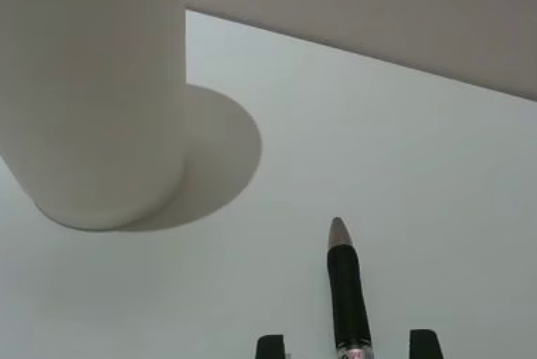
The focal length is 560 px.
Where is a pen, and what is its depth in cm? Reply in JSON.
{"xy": [349, 314], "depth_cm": 19.0}
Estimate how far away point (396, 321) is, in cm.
20.8
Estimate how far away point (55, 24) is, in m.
0.142
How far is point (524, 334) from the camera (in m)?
0.209
